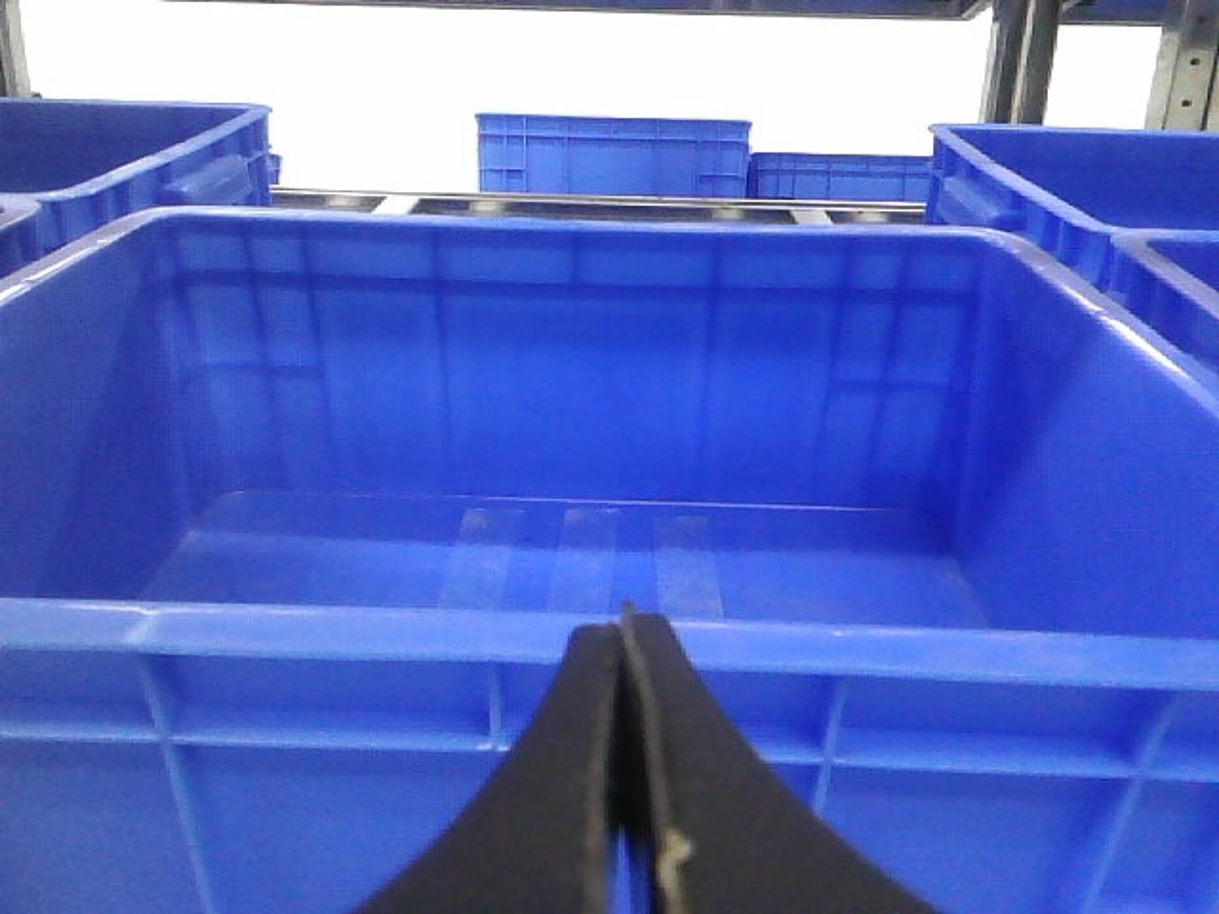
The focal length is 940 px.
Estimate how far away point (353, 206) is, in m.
1.090
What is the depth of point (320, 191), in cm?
112.4
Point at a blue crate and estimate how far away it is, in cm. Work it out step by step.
Position in the image: (530, 153)
Edges: (481, 152), (748, 160)
Size in the image = sqrt((748 - 481)**2 + (160 - 152)**2) = 267 px
Physical size ~ 37.8 cm
Depth = focal length * physical size / size in the image = 940 * 37.8 / 267 = 133.1 cm
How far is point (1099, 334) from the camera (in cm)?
35.7
